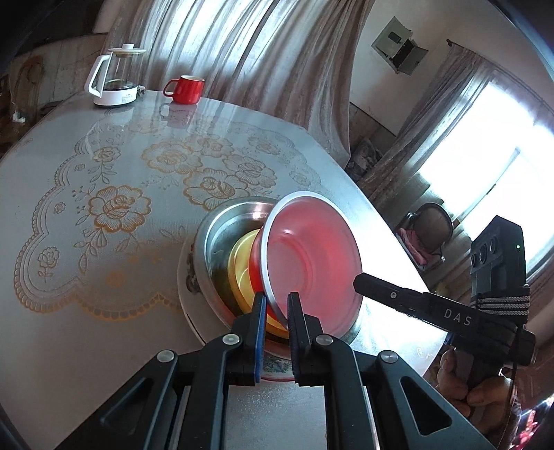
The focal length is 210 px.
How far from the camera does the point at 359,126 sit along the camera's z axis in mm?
2239

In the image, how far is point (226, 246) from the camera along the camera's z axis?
0.625 ft

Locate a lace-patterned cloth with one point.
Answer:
[114, 208]

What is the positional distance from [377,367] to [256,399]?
14.8 centimetres

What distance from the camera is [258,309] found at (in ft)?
0.340

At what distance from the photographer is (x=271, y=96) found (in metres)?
1.451

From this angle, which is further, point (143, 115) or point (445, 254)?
point (445, 254)

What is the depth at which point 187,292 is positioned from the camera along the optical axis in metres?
0.159

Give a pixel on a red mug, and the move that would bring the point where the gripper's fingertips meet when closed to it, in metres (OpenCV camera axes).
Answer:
[185, 89], offset (-0.262, -0.483, 0.334)

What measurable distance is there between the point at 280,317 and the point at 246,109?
79.5 centimetres

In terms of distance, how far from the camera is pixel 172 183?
0.283 meters

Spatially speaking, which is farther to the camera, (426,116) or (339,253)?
(426,116)

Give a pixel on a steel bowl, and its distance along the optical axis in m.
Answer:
(222, 228), 0.196 m

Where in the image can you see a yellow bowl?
(242, 267)

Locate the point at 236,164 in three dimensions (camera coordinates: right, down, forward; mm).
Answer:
(-75, -152, 394)

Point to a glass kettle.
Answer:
(118, 80)

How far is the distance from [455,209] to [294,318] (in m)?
2.420

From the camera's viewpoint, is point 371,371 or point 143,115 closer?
point 371,371

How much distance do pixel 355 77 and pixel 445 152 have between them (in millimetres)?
1267

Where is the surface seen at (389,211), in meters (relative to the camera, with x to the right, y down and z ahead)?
(1.322, -0.353, 2.202)

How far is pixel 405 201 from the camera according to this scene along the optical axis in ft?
6.668

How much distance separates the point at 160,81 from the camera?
109.7cm

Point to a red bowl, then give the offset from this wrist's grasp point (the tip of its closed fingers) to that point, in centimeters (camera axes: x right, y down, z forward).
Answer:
[312,256], offset (3.6, -2.1, 7.0)
